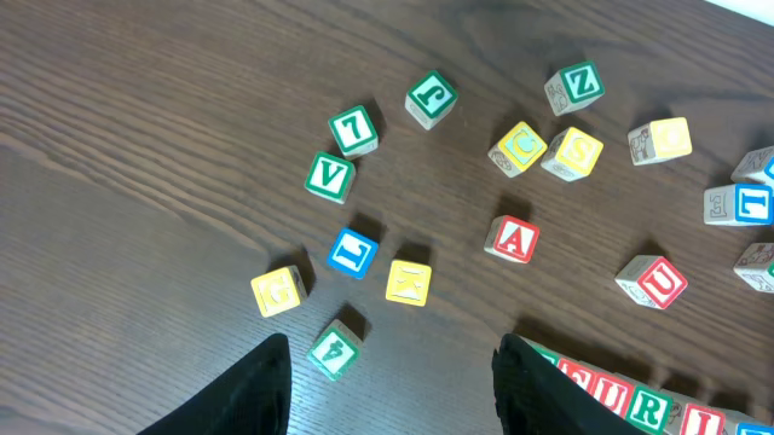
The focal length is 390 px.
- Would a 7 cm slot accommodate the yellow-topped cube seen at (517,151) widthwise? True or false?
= true
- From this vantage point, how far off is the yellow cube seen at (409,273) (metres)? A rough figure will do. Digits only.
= 0.30
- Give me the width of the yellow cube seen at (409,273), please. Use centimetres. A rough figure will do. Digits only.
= 3
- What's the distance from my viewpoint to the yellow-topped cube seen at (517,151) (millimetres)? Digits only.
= 303
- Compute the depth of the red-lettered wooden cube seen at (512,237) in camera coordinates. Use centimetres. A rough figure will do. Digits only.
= 30
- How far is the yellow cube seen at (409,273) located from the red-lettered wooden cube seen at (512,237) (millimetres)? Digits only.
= 83
